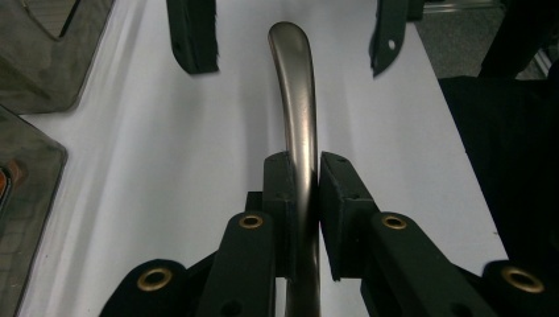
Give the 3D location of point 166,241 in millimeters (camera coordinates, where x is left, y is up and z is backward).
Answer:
(65, -48, -165)

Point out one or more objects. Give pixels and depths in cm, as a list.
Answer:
- metal utensil (299,86): 10.4 cm

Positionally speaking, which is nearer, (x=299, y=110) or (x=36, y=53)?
(x=299, y=110)

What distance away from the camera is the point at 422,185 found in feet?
0.563

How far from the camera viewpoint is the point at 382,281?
62mm

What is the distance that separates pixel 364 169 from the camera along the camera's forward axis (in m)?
0.178

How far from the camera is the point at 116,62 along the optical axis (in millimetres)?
229

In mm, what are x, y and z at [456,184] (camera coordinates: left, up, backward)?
(-107, -16, -171)

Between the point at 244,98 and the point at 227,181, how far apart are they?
6.4 centimetres

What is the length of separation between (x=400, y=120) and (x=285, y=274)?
6.02 inches

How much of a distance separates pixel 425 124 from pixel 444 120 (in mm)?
14

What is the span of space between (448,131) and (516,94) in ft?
0.474

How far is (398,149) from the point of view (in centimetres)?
18.3

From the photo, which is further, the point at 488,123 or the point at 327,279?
the point at 488,123

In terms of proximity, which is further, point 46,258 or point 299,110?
point 46,258

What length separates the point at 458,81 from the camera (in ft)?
0.934

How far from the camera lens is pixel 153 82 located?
0.218m

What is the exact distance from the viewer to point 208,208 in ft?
0.564
